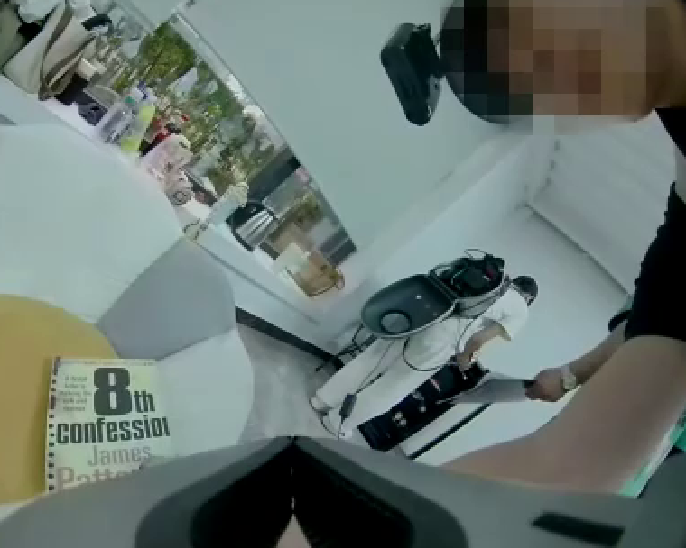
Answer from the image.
### Say the depth of the book @ (100, 422).
0.8 feet.

### I want to know how far the point at (416, 447) is from the camera.
6.4 feet.

### Has the point at (315, 184) got more than 4 feet of space between it and the camera?
Yes.

### Between the book @ (100, 422) and the point at (542, 363), how far is it?
9.9 feet.

### Can you tell how far the point at (542, 363) is from the camera?
7.3 feet.

### Checking: how far is the point at (535, 264) from my camera right now?
8.4 feet.

### Camera distance of the point at (181, 215)?
3.0 feet.

